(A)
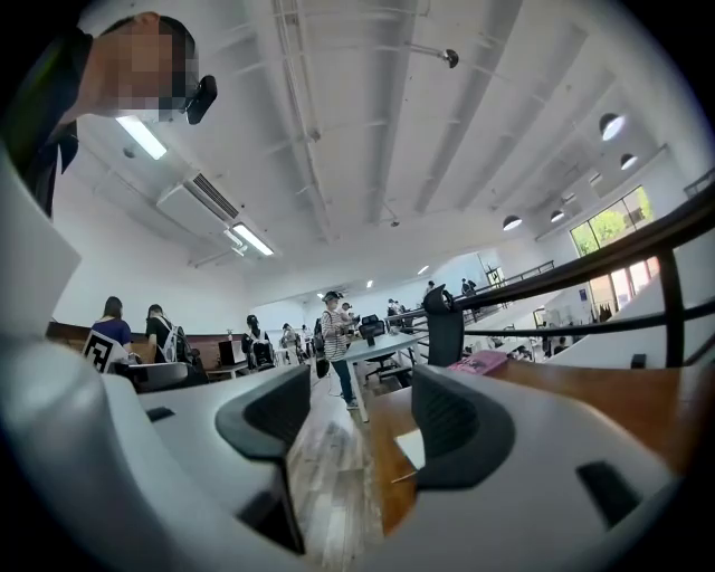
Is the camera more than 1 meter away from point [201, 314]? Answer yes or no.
Yes.
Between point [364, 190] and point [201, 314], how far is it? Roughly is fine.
4.1 meters.
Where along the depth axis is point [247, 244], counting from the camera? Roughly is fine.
2.8 meters.
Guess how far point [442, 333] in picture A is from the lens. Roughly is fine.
0.9 meters.
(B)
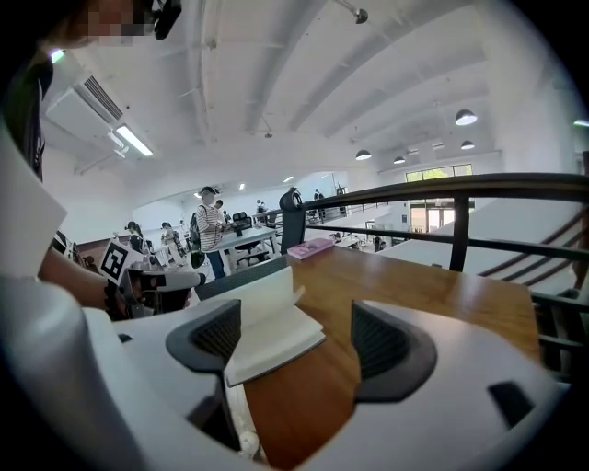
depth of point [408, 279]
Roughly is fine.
0.3 meters.
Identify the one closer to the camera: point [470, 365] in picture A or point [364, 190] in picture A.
Point [470, 365] in picture A.
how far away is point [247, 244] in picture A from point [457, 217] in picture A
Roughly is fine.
5.6 meters.
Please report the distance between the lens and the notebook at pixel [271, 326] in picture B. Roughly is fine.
0.3 meters.
